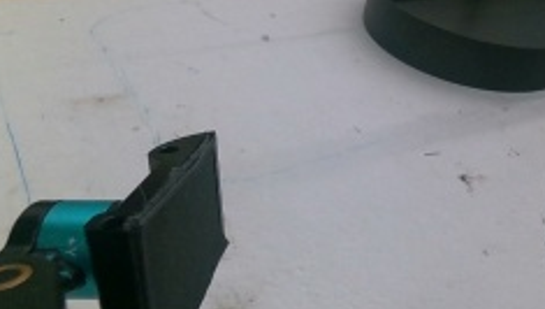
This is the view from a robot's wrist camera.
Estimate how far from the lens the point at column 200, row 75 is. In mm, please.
around 282 millimetres
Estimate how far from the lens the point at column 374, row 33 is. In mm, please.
around 325 millimetres
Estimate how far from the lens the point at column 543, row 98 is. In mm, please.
around 286 millimetres
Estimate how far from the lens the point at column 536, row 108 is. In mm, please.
around 278 millimetres
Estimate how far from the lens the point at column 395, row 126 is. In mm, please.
around 256 millimetres
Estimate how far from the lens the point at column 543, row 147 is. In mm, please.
around 249 millimetres
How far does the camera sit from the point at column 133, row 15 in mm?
around 331 millimetres
